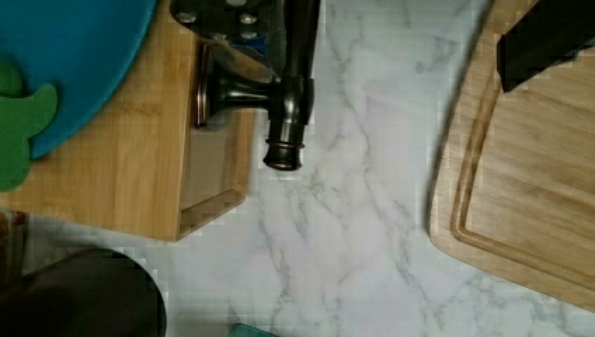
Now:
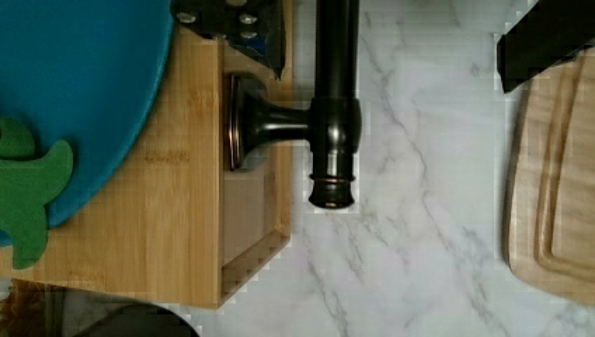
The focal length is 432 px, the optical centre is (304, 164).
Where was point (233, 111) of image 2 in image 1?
[203, 77]
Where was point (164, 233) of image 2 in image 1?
[133, 174]
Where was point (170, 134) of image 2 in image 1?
[146, 88]
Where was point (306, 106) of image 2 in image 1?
[268, 80]
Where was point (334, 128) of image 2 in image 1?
[290, 100]
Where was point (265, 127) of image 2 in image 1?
[231, 94]
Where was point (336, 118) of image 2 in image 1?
[291, 92]
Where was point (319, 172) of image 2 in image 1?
[274, 137]
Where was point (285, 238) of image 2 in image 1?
[240, 197]
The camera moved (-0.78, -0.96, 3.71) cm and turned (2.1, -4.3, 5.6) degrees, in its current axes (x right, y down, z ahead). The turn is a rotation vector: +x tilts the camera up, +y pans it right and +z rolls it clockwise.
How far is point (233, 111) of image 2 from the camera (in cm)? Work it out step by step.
Match in image 1: (203, 77)
Lens distortion: small
With the camera's turn undone = (203, 77) rotated by (-2.1, 4.3, -5.6) degrees = (230, 103)
Shift in y = 103 − 111 = -8 px, too small to triangulate
Estimated depth ≈ 20.5 cm
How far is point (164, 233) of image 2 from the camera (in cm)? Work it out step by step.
Match in image 1: (133, 174)
Lens distortion: small
With the camera's turn undone = (133, 174) rotated by (-2.1, 4.3, -5.6) degrees = (172, 204)
Shift in y = 204 − 233 = -29 px
Pixels from centre = 204 − 164 = 40 px
Depth = (focal length × move down − pixels from centre × move ahead) / shift = (432 × (-0.96) − 40 × 3.71) / (-29) = (-414.72 − 148.4) / (-29) = -563.12 / (-29) = 19.4 cm
